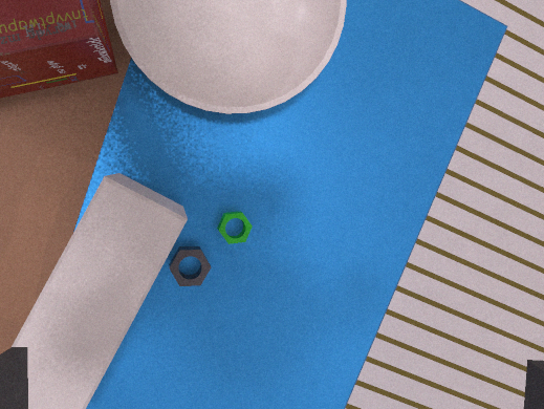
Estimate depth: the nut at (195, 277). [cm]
~24.2 centimeters
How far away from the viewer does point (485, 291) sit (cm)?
~116.6 centimeters
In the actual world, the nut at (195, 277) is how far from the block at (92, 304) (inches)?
~2.7 inches
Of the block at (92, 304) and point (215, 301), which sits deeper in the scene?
Point (215, 301)
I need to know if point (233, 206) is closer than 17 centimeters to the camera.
No
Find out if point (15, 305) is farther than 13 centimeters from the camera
Yes
